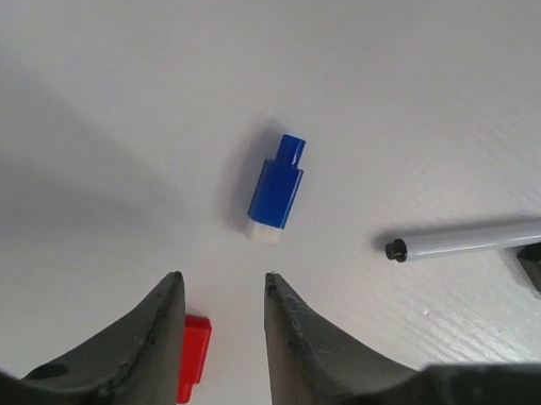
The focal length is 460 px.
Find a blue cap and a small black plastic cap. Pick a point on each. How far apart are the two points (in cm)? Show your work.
Blue cap: pixel (280, 172), depth ≈ 16.4 cm
Small black plastic cap: pixel (396, 249), depth ≈ 18.2 cm
Gap across the image ≈ 5.6 cm
Depth gap = 18.2 − 16.4 = 1.8 cm
Total distance = √(gap across the image² + depth gap²) = √(5.6² + 1.8²) = 5.9 cm
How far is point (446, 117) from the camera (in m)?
0.179
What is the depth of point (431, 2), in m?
0.167
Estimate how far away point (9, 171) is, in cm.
16.0
